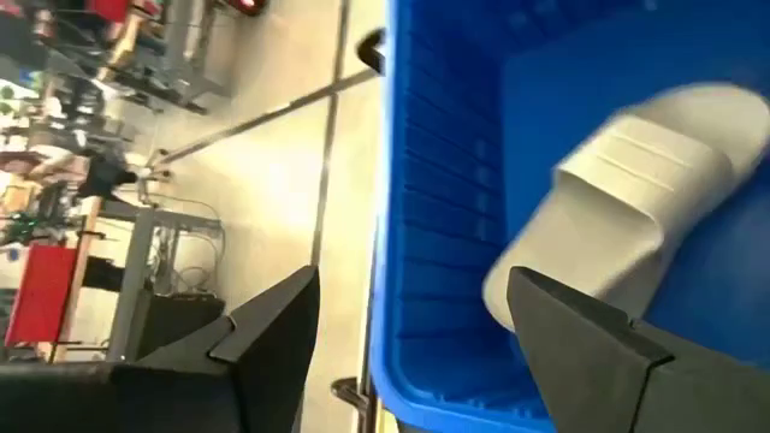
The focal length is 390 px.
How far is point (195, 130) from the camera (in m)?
3.858
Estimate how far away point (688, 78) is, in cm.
38.0
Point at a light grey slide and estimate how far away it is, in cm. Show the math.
Location: (626, 229)
Opposite edges: (564, 158), (678, 246)
Apparent size = sqrt((678 - 564)^2 + (246 - 158)^2) = 144 px
Actual size ≈ 10.9 cm
Distance = focal length * actual size / apparent size = 390 * 10.9 / 144 = 29.5 cm
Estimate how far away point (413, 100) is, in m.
0.373
